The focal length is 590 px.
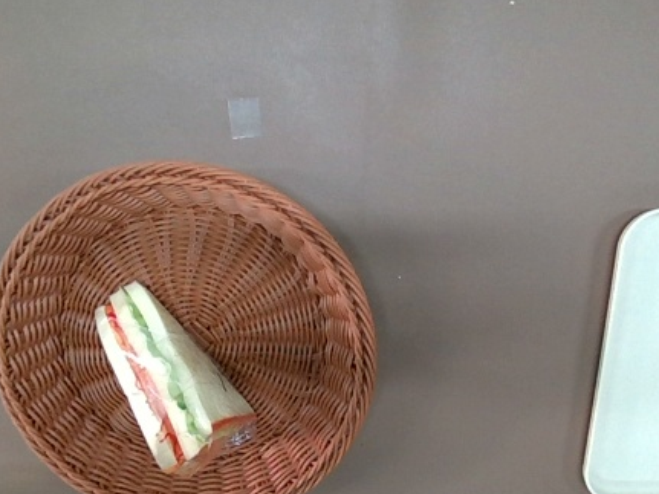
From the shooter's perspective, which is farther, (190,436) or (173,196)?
(173,196)

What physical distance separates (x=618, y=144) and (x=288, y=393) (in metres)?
0.330

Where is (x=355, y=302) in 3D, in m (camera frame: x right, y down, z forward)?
(0.019, 0.041, 0.436)

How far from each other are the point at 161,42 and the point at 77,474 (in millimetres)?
346

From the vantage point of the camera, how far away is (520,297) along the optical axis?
0.495 meters

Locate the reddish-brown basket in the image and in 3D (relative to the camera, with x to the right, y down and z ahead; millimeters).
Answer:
[48, 375], at (-232, 106, 473)

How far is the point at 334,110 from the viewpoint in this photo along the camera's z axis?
0.467m

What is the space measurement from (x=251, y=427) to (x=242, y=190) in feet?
0.669

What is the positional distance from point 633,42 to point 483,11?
4.55 inches

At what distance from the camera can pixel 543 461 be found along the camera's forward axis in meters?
0.522

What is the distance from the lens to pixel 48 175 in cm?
47.1

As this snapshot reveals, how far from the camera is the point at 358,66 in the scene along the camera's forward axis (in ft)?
1.514

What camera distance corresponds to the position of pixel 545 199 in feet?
1.580

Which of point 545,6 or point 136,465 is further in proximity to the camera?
point 136,465

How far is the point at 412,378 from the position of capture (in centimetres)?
50.6

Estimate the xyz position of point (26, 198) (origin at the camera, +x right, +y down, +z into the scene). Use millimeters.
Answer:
(-245, -39, 474)

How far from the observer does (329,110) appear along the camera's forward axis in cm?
46.7

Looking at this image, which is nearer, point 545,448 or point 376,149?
point 376,149
